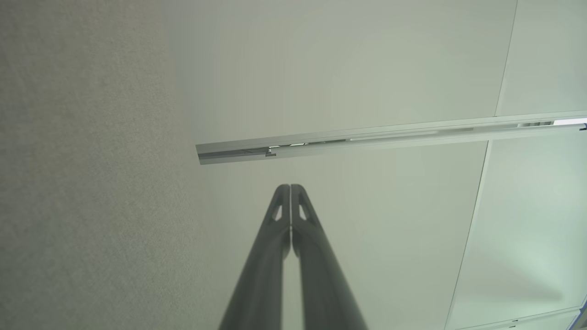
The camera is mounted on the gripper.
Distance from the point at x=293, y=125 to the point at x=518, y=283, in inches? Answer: 51.5 in.
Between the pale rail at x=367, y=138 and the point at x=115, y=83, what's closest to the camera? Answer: The point at x=115, y=83.
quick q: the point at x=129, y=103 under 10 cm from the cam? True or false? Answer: False.
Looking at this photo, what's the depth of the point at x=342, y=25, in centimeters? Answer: 61.2 cm.
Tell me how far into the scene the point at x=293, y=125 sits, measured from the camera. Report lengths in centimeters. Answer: 70.2 cm.
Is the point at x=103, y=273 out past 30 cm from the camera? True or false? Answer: False.
